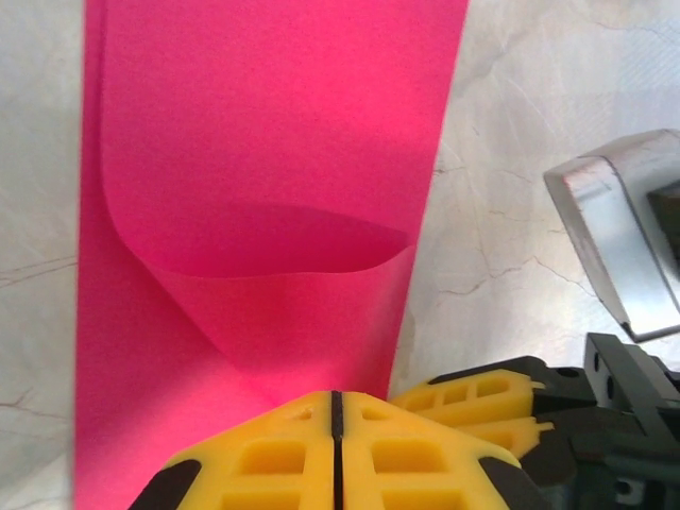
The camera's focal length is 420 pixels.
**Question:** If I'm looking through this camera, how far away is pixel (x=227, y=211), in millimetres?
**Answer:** 99 mm

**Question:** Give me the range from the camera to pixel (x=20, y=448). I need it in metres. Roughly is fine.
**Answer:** 0.08 m

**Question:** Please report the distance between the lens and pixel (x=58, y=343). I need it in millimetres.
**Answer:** 82 mm

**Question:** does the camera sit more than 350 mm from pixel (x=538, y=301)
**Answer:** no

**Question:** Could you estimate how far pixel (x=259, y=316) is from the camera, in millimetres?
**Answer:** 107 mm

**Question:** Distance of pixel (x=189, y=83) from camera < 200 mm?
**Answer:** yes

